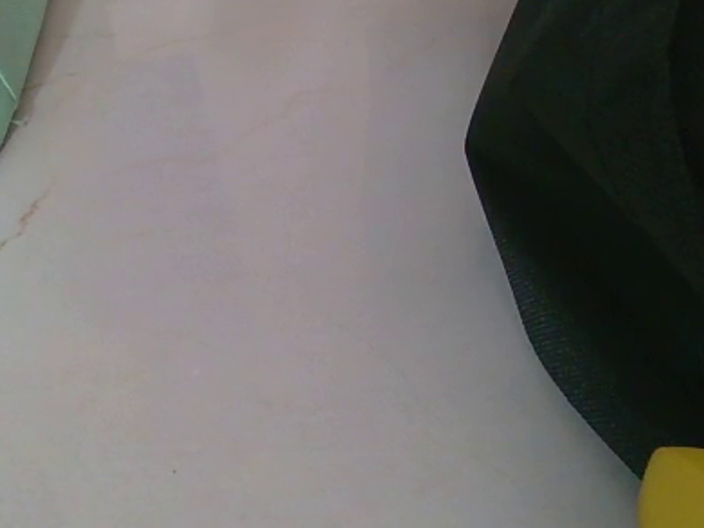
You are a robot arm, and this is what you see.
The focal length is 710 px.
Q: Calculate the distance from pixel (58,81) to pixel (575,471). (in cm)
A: about 22.6 cm
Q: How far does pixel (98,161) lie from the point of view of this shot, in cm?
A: about 23.7 cm
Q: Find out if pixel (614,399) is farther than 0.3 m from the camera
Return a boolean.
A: false
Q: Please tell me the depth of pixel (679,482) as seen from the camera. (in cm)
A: about 9.2 cm
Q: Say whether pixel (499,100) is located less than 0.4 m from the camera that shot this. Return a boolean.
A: true
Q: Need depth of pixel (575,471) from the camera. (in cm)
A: about 16.8 cm
